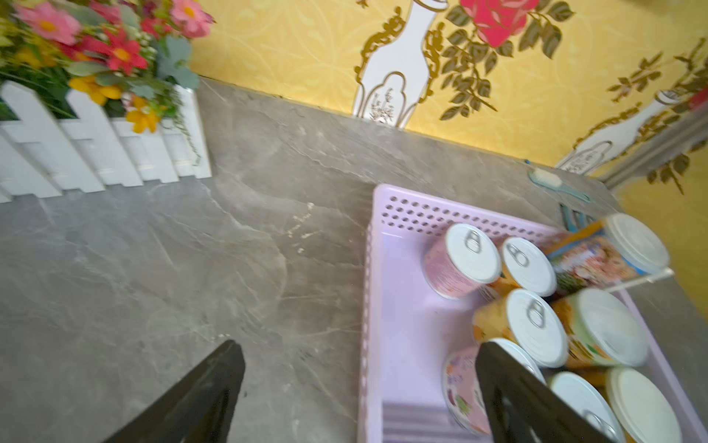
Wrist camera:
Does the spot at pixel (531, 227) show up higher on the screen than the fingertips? Yes.
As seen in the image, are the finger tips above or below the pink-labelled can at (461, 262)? The finger tips appear below the pink-labelled can at (461, 262) in the image.
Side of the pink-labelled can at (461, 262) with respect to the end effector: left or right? right
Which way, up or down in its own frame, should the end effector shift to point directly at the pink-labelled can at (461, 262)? Move down.
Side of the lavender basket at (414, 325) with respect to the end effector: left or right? right
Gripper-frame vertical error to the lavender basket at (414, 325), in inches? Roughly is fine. Shift 6 inches down.
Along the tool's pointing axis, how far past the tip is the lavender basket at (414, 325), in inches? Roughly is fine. Something like 6 inches.
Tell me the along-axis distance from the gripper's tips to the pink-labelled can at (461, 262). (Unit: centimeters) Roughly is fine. I'd say 17 centimeters.
